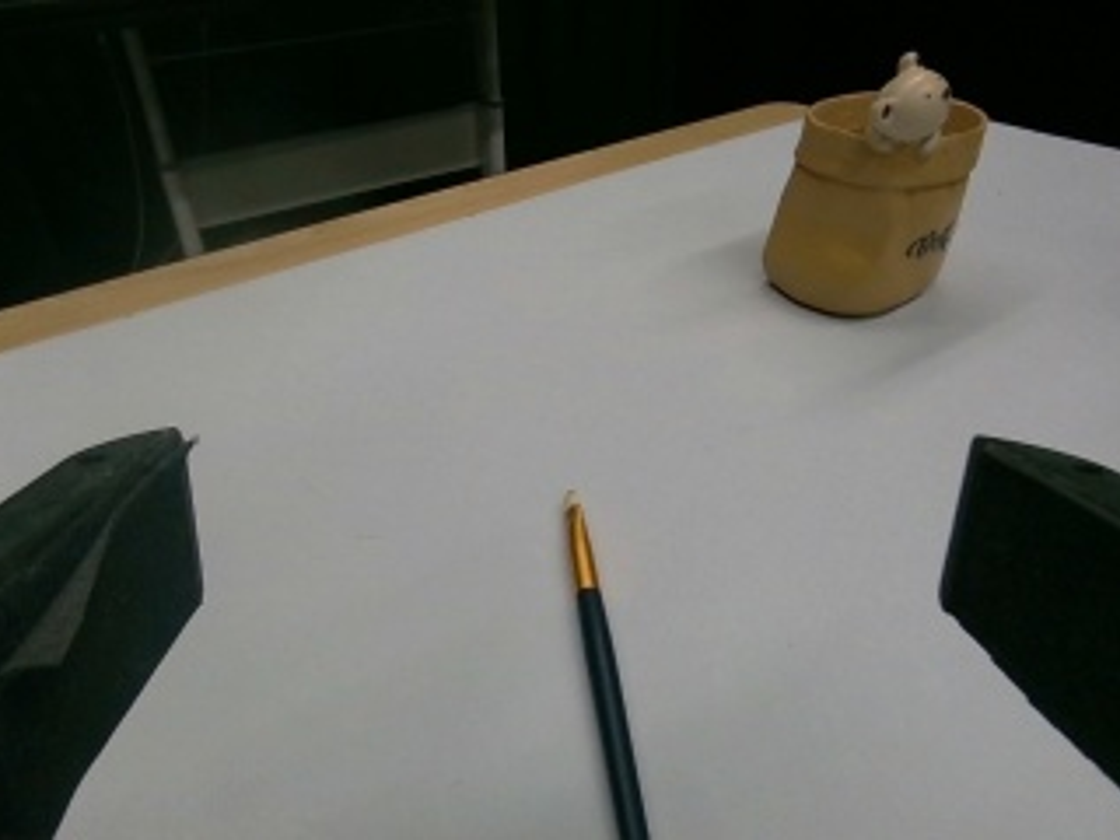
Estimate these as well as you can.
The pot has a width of 7.3 cm.
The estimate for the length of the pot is 10.3 cm.
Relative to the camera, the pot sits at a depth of 31.3 cm.
